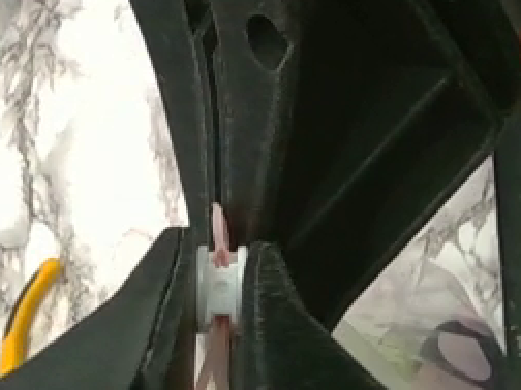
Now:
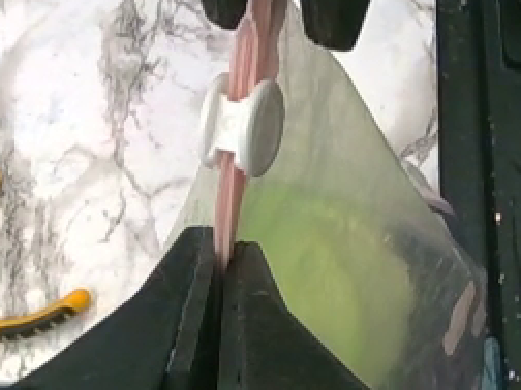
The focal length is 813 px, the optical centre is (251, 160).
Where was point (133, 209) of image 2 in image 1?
hidden
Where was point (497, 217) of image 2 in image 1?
out of view
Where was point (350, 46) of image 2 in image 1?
moved
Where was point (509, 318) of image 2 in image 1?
out of view
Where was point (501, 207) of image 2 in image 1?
out of view
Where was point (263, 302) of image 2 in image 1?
on the gripper
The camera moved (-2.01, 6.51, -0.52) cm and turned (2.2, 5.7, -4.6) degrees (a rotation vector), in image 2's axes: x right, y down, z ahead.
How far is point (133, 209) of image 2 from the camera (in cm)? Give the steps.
Same point in image 1: hidden, so can't triangulate
Depth ≈ 49.3 cm
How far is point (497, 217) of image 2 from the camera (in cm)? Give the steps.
Same point in image 1: out of view, so can't triangulate
Depth ≈ 45.9 cm
